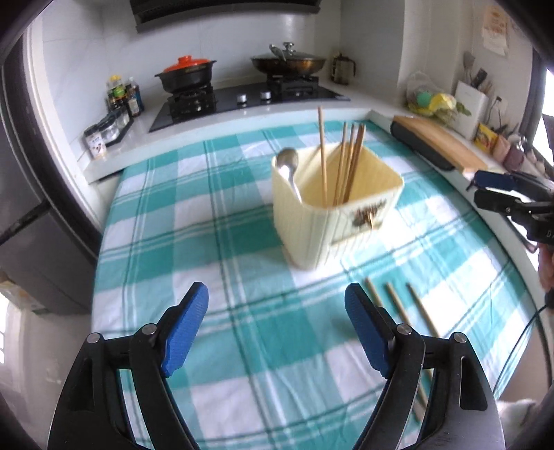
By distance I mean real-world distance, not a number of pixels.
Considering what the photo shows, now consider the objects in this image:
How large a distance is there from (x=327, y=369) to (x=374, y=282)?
0.145m

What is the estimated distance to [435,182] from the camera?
1.471 feet

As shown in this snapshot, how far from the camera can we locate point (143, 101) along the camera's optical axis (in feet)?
2.594

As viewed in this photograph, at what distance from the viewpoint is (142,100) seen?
0.784 m

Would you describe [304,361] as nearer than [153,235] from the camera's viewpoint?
Yes

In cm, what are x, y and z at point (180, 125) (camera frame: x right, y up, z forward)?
(-29.6, 32.4, 56.7)

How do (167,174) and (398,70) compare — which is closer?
(167,174)

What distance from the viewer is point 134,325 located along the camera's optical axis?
0.246m

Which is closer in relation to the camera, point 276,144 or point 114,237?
point 114,237

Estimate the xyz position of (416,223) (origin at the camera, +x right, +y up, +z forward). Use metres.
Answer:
(0.284, 0.012, 0.363)

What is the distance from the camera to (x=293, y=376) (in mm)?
212

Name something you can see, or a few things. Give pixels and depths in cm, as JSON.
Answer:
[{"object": "metal spoon", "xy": [289, 166], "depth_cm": 28.7}, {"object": "cream utensil holder", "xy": [332, 221], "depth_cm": 22.9}]

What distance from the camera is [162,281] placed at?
0.973 ft

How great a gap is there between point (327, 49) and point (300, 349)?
4.480 ft

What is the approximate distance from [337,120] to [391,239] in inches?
19.82

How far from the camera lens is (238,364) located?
22.3 cm

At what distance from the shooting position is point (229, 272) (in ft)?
1.012

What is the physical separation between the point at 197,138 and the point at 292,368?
59.9cm
